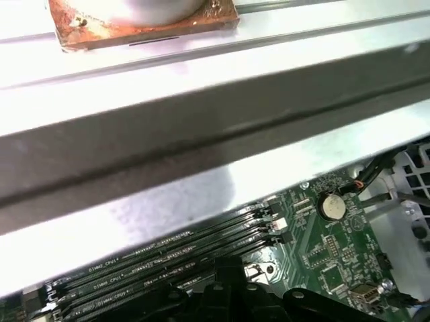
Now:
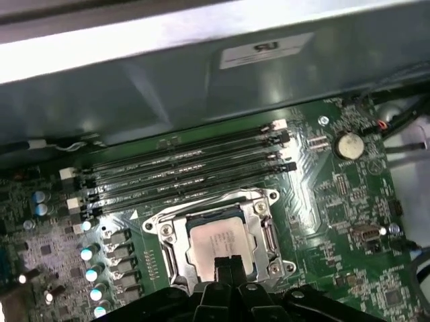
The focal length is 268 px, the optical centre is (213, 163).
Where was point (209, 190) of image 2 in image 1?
[203, 275]
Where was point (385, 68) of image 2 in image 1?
hidden
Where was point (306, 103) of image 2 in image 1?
hidden
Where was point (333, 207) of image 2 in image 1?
[329, 271]
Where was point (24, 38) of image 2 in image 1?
[83, 206]
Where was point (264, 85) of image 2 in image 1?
hidden
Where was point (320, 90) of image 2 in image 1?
hidden
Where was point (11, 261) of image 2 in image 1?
out of view
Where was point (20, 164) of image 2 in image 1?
out of view
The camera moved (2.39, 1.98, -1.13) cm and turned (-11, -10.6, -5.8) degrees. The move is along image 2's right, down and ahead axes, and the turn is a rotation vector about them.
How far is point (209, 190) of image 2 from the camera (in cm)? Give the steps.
In image 1: (203, 275)
Lens distortion: small
Without the rotation = (203, 275) rotated by (11, 10.6, 5.8) degrees = (244, 220)
Parallax in x = 244 - 209 = 35 px
Pixels from centre = 244 - 213 = 31 px
Depth = (focal length × move right - pixels from centre × move ahead) / parallax = (268 × 2.39 - 31 × (-1.13)) / 35 = (640.52 - (-35.03)) / 35 = 675.55 / 35 = 19.3 cm
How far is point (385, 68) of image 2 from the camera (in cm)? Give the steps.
In image 1: hidden, so can't triangulate
Depth by eye ≈ 15.9 cm
